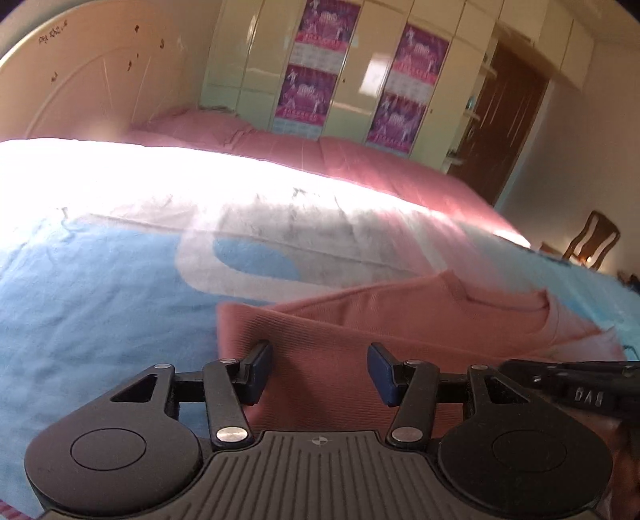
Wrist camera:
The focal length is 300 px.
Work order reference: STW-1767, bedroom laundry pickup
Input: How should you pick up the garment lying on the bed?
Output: I should pinch a fold of the garment gently and lift it slowly, without catching the bedding underneath.
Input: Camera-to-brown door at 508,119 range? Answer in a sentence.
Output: Looking through the camera, the brown door at 508,119 is about 219.3 cm away.
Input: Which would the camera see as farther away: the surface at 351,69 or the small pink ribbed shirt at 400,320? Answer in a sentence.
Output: Given the surface at 351,69 and the small pink ribbed shirt at 400,320, the farther one from the lens is the surface at 351,69.
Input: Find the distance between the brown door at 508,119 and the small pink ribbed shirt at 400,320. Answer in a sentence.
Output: The distance of the brown door at 508,119 from the small pink ribbed shirt at 400,320 is about 319.7 cm.
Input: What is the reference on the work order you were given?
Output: STW-1767
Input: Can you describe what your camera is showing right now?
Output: I see a bedroom with a pink garment lying on a bed in front of my black gripper, with a rounded headboard, glossy cream cabinets, a brown door and a wooden chair behind it.
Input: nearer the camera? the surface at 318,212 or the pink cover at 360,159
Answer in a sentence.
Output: Looking at the surface at 318,212 and the pink cover at 360,159, what sits nearer the lens is the surface at 318,212.
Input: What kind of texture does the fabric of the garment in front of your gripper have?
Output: It has a finely ribbed texture.
